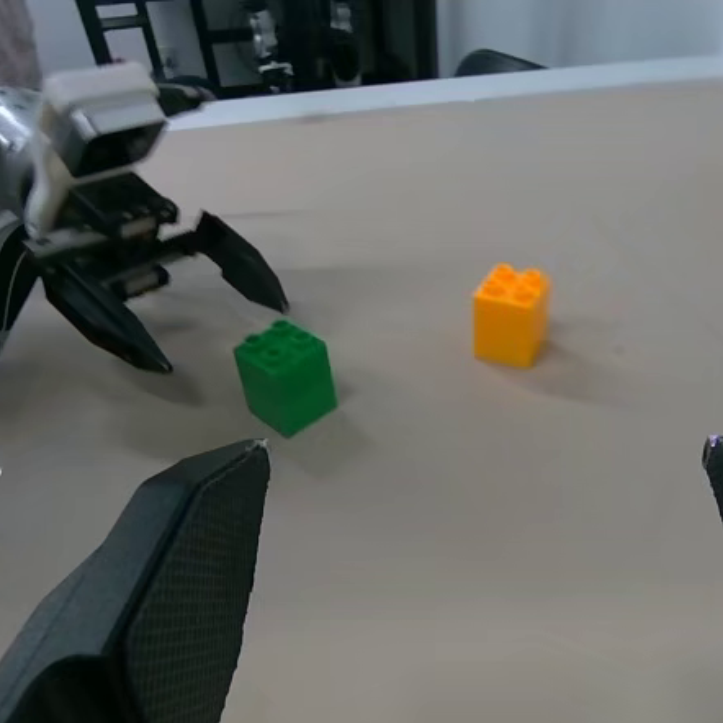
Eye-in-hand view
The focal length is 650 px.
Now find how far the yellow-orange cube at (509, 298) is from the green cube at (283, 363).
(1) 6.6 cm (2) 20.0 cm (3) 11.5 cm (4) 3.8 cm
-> 3
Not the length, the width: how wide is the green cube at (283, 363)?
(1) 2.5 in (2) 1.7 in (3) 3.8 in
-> 2
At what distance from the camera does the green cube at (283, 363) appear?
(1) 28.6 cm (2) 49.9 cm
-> 1
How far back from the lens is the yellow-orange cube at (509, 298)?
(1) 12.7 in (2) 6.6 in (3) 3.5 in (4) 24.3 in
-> 1
